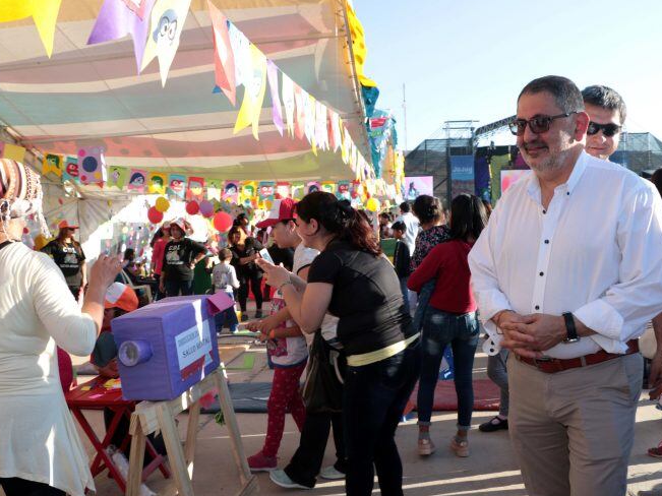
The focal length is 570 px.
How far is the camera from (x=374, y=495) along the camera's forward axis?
3396 mm

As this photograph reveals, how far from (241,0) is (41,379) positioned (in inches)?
205

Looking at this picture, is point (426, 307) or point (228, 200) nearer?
point (426, 307)

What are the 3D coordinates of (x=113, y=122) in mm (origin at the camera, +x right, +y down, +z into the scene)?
(-3739, -2158, 9644)

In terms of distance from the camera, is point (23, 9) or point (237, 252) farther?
point (237, 252)

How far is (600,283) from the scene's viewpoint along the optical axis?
1873 millimetres

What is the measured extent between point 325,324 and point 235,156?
9.56 metres

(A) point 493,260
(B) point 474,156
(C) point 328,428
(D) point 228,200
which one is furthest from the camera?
(B) point 474,156

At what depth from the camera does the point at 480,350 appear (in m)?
7.07

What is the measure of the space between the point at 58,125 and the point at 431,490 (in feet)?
29.6

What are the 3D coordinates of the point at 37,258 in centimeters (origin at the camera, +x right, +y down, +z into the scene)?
(-101, 4, 193)

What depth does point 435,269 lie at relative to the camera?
12.8ft

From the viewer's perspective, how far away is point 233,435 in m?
3.18

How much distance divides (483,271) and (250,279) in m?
9.23

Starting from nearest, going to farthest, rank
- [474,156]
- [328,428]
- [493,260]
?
[493,260] < [328,428] < [474,156]

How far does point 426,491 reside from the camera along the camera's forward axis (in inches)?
136

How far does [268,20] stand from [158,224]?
8479 mm

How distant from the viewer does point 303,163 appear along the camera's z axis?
41.9ft

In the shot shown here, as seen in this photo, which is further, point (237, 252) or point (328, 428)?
point (237, 252)

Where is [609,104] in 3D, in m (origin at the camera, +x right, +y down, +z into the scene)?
(1.30, -0.67, 2.70)

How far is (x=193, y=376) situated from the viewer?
270 cm

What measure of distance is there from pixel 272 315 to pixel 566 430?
6.26 feet

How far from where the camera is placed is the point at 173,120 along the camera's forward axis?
9.58 meters
